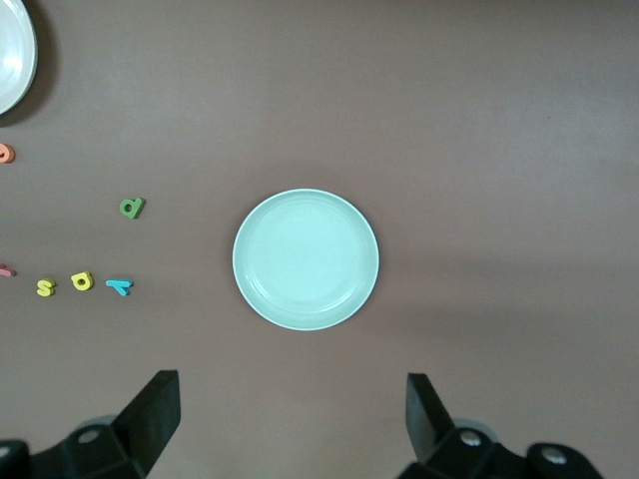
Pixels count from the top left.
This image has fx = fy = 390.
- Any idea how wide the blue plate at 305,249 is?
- Around 0.196 m across.
